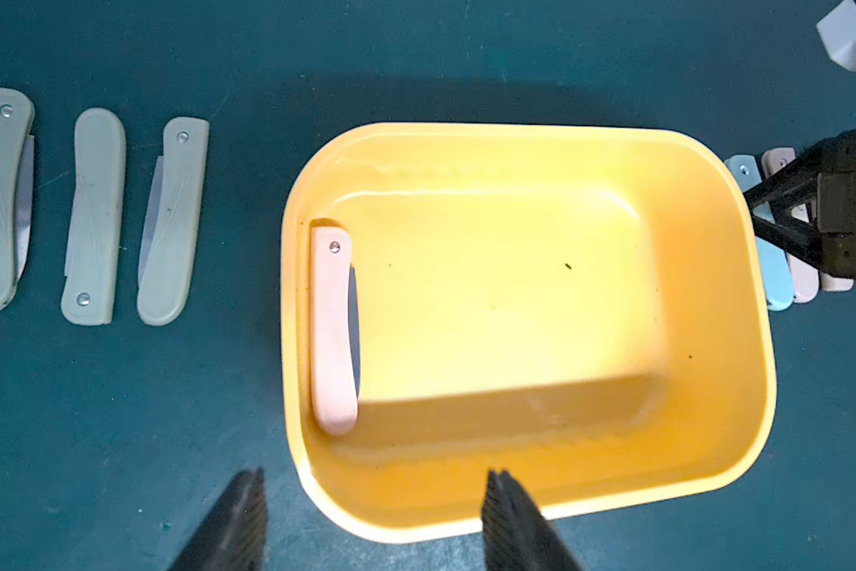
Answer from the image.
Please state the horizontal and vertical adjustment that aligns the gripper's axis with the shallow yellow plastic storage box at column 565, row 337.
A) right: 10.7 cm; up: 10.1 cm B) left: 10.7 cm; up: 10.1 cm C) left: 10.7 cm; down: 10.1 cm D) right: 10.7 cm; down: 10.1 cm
D)

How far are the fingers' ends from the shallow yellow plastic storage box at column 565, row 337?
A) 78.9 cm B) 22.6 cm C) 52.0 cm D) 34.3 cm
B)

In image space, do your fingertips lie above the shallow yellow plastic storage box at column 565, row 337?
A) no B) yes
A)

